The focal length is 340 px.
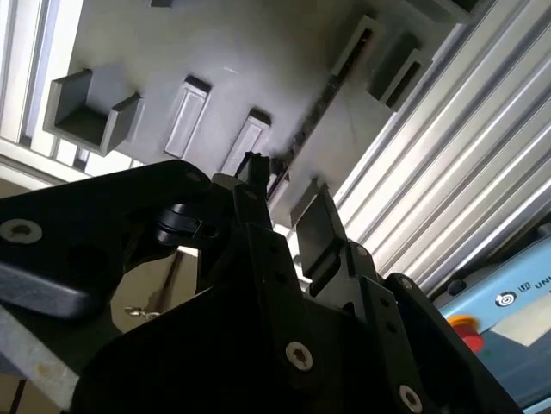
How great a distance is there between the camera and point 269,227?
106mm

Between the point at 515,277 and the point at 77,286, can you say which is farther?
the point at 515,277

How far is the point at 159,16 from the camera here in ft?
0.677

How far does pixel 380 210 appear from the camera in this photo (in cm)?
28.9

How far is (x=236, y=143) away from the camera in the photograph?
24.2 cm

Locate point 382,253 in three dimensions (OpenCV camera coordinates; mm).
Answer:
(100, 43, 313)

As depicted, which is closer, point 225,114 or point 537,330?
point 225,114

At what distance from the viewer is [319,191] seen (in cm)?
26.4

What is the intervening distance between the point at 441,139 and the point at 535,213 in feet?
0.394

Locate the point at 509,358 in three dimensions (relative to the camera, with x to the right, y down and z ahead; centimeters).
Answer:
(23.7, 15.3, 34.0)

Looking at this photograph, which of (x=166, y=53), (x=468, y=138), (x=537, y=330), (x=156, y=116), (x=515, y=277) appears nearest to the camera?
(x=166, y=53)

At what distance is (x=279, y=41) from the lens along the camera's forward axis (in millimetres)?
215

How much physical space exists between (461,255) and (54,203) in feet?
1.089

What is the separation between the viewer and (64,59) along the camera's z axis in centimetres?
22.4

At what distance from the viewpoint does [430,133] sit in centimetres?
25.5

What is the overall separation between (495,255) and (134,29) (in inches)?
13.73

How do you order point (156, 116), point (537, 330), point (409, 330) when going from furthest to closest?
point (537, 330) → point (156, 116) → point (409, 330)

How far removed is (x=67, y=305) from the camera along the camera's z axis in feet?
0.200

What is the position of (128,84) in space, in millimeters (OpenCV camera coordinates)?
(-98, -82, 226)

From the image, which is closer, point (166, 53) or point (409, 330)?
point (409, 330)

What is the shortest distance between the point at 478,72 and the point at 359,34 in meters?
0.100

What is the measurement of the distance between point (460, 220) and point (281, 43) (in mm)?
211

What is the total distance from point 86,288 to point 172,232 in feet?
0.124
